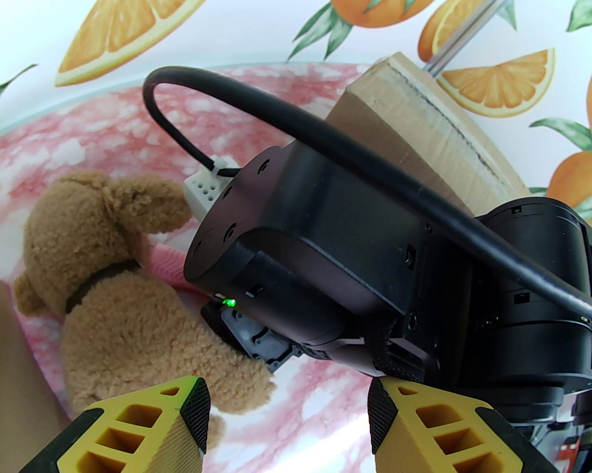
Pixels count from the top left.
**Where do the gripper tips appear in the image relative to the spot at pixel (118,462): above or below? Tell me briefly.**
In the image, the gripper tips are above the spot at pixel (118,462).

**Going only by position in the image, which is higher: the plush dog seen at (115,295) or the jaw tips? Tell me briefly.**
In the image, the plush dog seen at (115,295) appears higher than the jaw tips.

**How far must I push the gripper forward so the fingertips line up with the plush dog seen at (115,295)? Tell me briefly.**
Something like 7.2 centimeters.

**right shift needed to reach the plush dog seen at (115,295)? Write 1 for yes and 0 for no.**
0

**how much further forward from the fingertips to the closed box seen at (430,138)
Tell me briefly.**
About 16.7 centimeters.

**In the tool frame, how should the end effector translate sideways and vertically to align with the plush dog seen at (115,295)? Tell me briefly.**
Move the gripper 9.4 centimeters left and 2.2 centimeters down.

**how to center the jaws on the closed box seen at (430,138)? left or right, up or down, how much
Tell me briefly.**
Adjust 12.7 centimeters right and 5.3 centimeters up.

